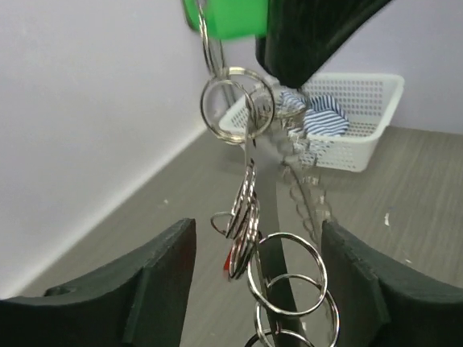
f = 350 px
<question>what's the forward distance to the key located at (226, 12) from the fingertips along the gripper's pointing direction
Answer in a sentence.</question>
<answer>The key located at (226, 12) lies ahead of the gripper tips, along the gripper axis, by 0.3in.</answer>
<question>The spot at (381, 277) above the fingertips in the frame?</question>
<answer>No.</answer>
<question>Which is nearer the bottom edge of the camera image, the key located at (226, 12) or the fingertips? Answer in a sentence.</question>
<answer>The fingertips are closer to the bottom edge than the key located at (226, 12).</answer>
